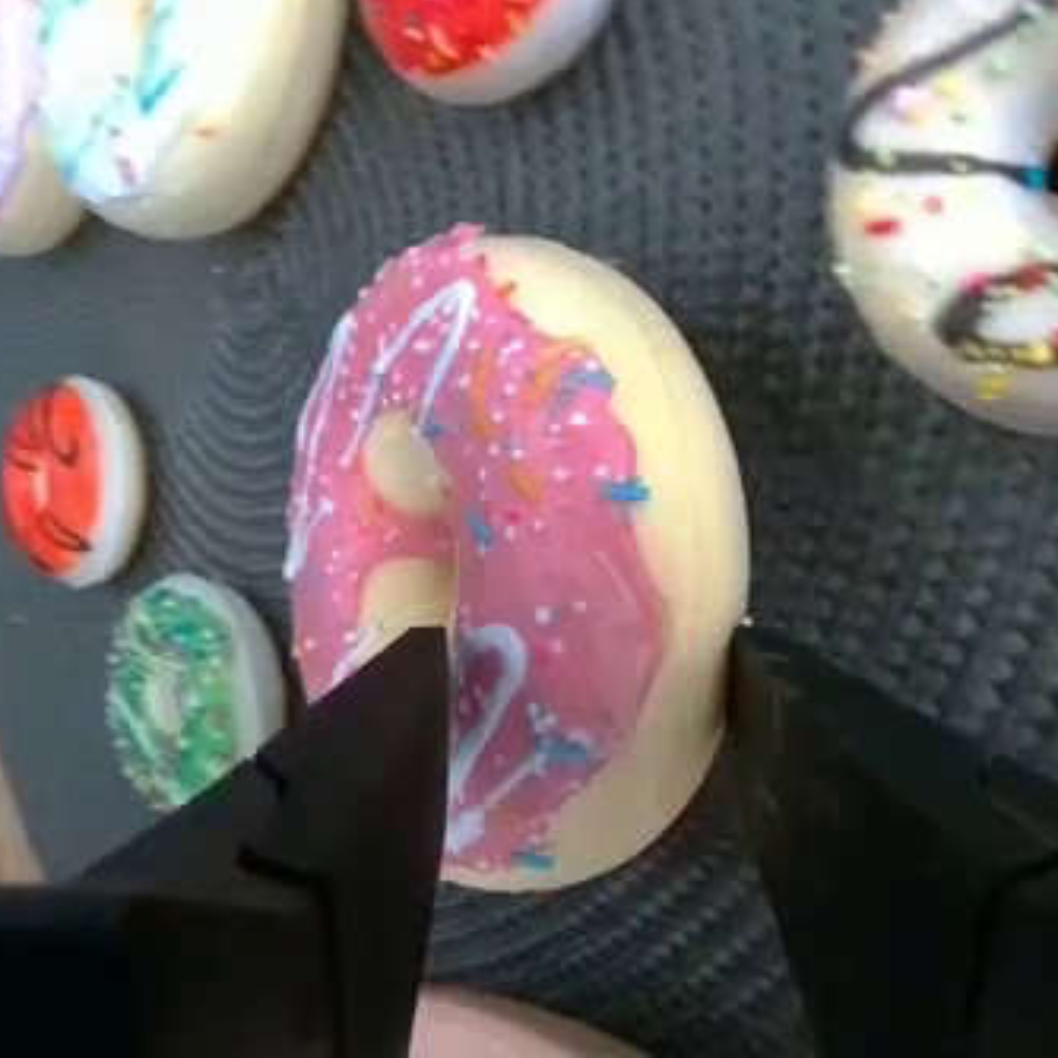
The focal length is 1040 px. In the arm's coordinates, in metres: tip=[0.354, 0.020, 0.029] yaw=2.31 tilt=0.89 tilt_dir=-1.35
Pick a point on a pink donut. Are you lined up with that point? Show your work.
Pink donut: at (565, 723)
Where the gripper would land if it went straight down: (608, 670)
Offset right in the picture ≈ 0.000 m
Offset up in the picture ≈ -0.005 m
Picture right, in the arm's axes = (cos(yaw), sin(yaw)) = (cos(2.31), sin(2.31)) = (-0.674, 0.739)
Picture up, in the arm's axes = (-sin(yaw), cos(yaw)) = (-0.739, -0.674)
Move = offset right × picture right + offset up × picture up = 0.000 × (-0.674, 0.739) + (-0.005) × (-0.739, -0.674) = (0.004, 0.003) m
Target = tip + move = (0.354, 0.020) + (0.004, 0.003) = (0.358, 0.023) m
Length of the move = √(0.004² + 0.003²) = 0.005 m
Lined up (within 0.02 m)? 0.005 < 0.02, so yes
